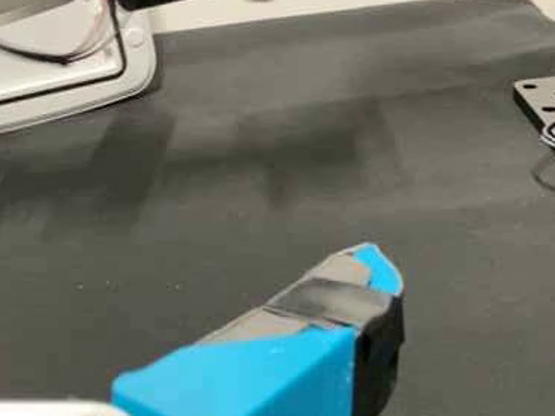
camera distance: the spot at (429, 131) less than the spot at (30, 114)? Format: JSON
Answer: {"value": true}
Say which is more distant from the camera: the spot at (251, 200) or the spot at (56, 392). Format: JSON
Answer: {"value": "spot at (251, 200)"}
Depth reading at the spot at (417, 90), in inches? Format: JSON
Answer: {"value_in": 21.7}
Depth estimate for the spot at (398, 30), please. In inches, please. Format: JSON
Answer: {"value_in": 27.6}
What's the camera's distance to the spot at (497, 233), in inches? Format: JSON
Answer: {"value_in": 14.2}
